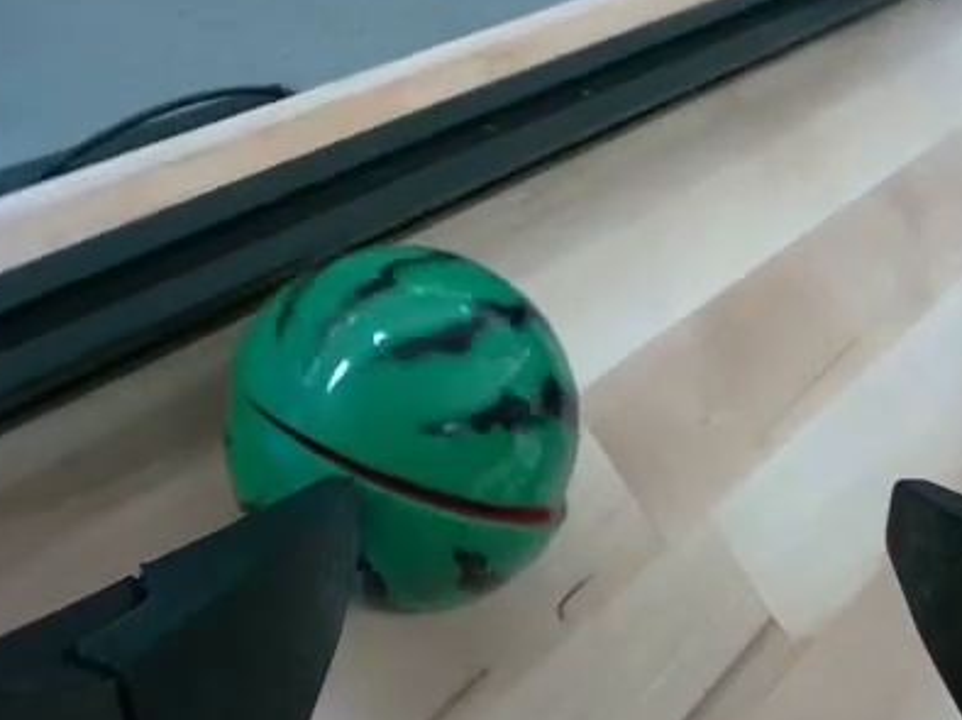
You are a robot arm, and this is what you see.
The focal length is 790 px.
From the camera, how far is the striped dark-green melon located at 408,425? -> roughly 11.5 cm
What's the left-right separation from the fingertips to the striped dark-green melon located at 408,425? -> left 3.2 cm
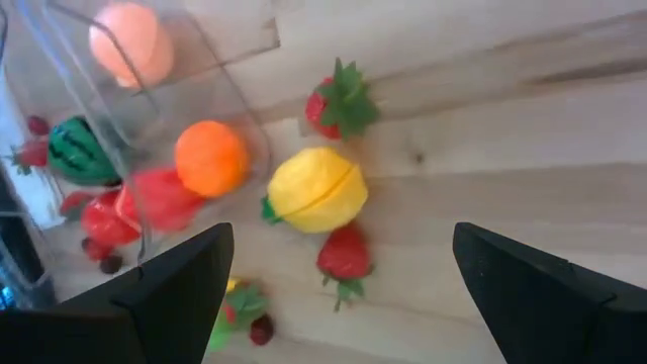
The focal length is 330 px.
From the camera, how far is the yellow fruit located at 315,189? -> roughly 17.1 cm
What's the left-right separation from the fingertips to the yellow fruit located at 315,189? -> left 1.4 cm
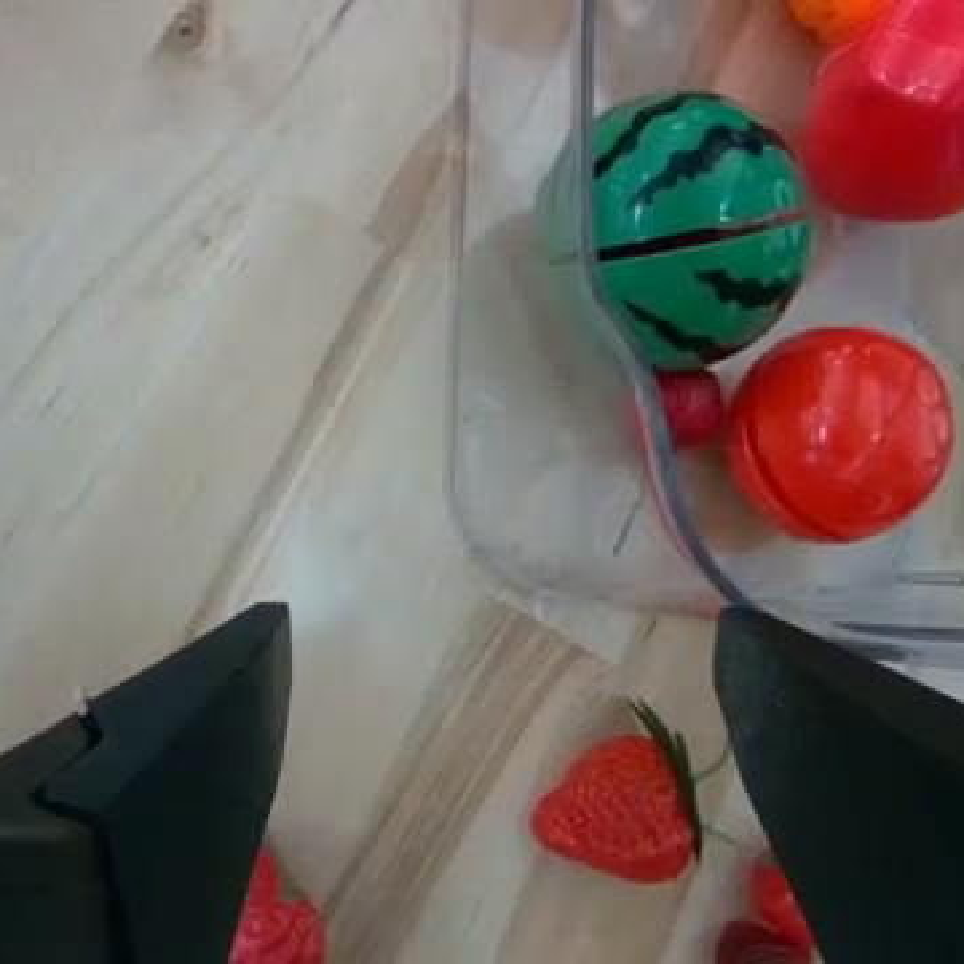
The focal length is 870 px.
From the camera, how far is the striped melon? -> roughly 18.2 cm
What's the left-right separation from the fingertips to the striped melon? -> right 4.6 cm
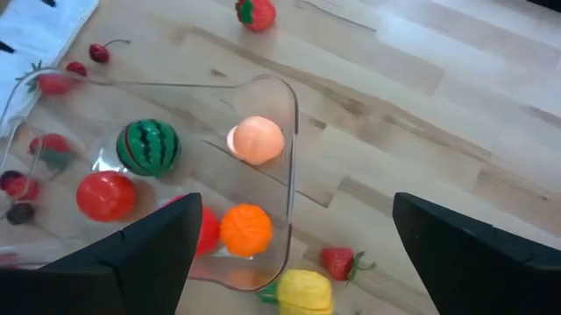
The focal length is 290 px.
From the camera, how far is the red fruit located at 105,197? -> roughly 28.4 cm
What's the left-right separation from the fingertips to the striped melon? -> left 14.1 cm
